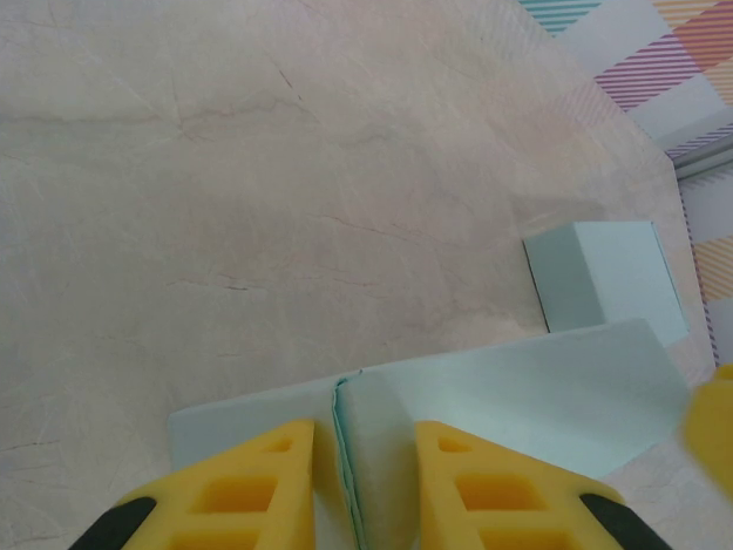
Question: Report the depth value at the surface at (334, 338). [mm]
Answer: 213mm

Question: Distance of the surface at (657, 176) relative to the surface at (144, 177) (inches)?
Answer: 24.7in

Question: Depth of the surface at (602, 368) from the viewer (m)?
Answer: 0.145m

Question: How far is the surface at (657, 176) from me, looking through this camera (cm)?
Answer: 59.3cm

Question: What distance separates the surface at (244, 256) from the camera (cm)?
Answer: 19.4cm

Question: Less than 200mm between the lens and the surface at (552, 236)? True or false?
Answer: false

